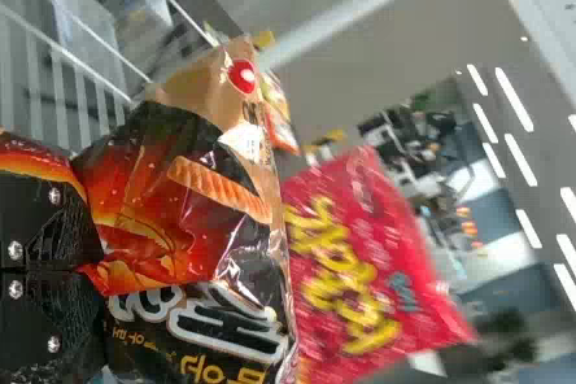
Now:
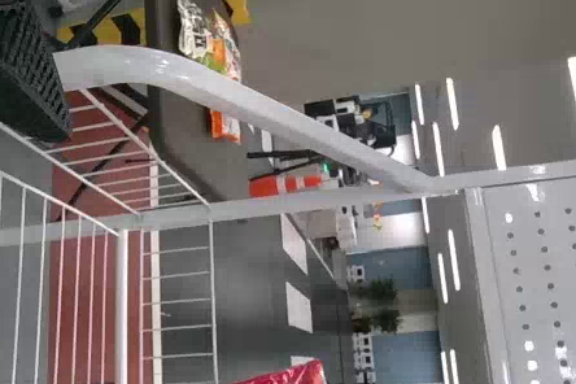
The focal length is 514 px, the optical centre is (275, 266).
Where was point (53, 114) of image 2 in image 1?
moved
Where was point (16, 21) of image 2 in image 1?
on the gripper
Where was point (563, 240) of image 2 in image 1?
out of view
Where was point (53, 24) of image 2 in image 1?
hidden
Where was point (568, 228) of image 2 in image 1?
out of view
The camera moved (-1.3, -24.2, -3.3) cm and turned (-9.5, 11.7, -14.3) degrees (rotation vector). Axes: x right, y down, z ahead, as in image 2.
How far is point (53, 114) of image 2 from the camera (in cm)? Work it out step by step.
In image 1: it moved, so can't triangulate
Depth by eye ≈ 13.2 cm
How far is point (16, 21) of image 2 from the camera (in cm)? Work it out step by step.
In image 1: it moves with the camera, so can't triangulate
Depth by eye ≈ 11.2 cm
